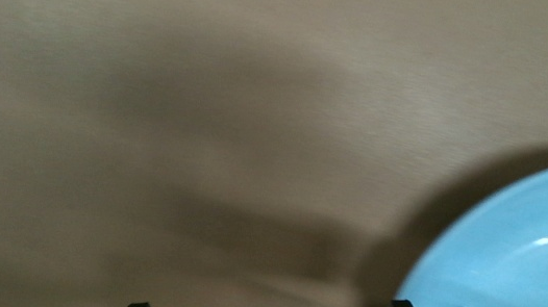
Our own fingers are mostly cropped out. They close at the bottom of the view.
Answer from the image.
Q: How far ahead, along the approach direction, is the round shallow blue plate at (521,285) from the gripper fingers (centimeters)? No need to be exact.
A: ~2 centimeters
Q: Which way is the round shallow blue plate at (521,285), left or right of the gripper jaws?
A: right
